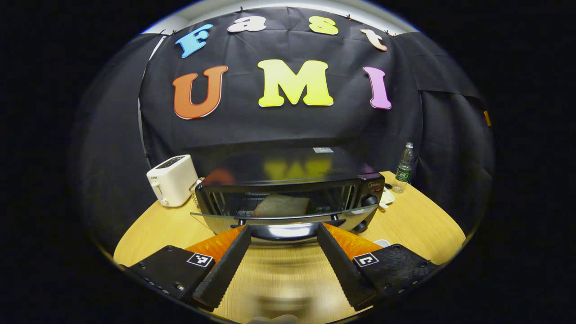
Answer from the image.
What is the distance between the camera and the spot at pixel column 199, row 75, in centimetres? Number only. 45.7
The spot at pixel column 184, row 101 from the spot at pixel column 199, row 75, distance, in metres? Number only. 0.159
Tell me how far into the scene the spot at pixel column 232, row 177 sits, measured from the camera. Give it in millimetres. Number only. 233
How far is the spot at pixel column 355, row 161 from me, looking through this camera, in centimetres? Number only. 27.9
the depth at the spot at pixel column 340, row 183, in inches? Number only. 8.1
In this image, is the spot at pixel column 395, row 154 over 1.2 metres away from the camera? No
